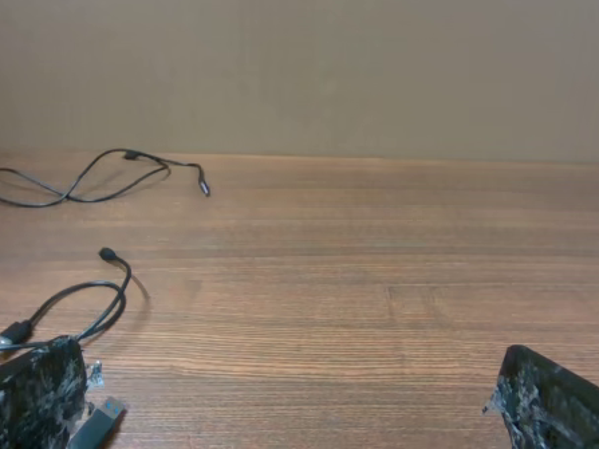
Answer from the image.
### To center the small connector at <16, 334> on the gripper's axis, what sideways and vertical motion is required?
Left: 0.206 m / down: 0.149 m

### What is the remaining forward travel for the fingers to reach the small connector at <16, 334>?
0.171 m

